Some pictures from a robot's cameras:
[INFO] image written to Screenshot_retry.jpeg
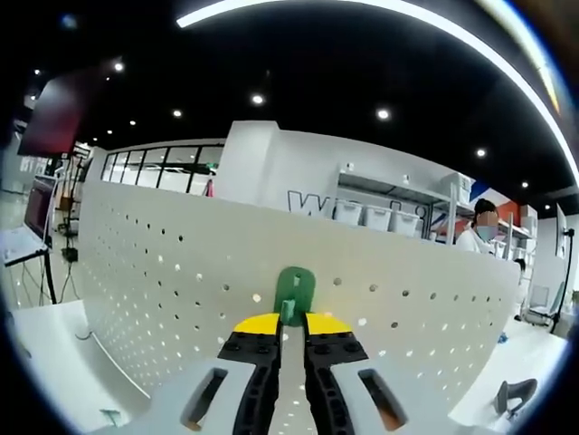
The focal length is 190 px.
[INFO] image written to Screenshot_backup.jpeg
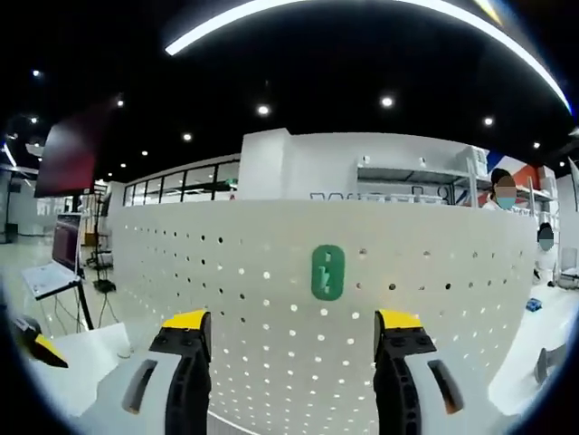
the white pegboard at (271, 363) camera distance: 156 mm
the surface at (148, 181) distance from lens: 4535 mm
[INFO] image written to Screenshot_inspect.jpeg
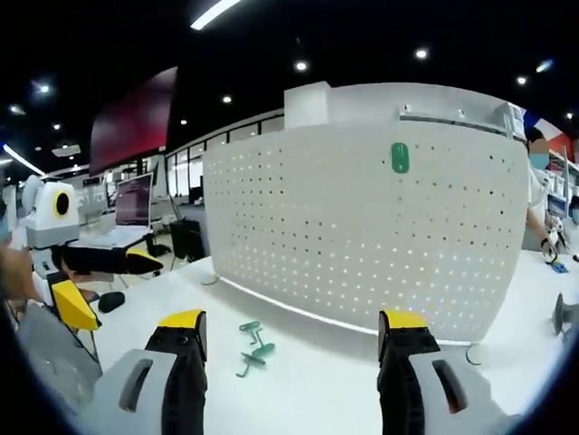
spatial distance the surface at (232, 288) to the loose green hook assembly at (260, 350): 239 mm
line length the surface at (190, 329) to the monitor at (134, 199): 881 mm
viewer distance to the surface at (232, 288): 485 mm
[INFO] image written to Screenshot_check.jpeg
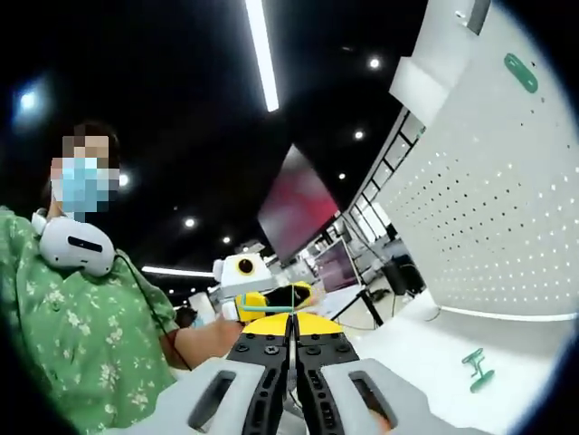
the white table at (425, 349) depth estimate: 275 mm
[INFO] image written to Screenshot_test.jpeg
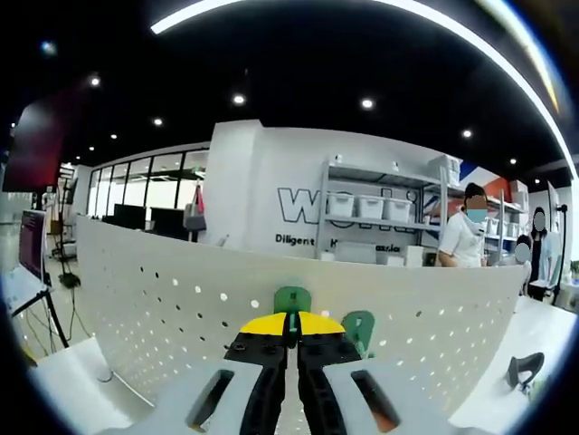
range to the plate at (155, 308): 147 mm
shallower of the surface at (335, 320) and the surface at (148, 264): the surface at (335, 320)
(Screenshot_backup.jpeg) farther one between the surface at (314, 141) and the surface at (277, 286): the surface at (314, 141)
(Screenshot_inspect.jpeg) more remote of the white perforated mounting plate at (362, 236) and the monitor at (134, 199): the monitor
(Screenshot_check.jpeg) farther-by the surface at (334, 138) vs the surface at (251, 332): 3283 mm
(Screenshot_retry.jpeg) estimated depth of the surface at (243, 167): 2485 mm
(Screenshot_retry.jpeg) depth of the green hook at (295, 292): 125 mm
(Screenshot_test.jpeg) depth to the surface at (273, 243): 2580 mm
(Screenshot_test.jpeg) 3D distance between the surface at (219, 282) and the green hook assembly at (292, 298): 58 mm
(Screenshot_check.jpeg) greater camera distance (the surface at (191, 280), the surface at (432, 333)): the surface at (191, 280)
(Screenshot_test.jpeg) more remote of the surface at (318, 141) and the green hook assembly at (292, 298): the surface at (318, 141)
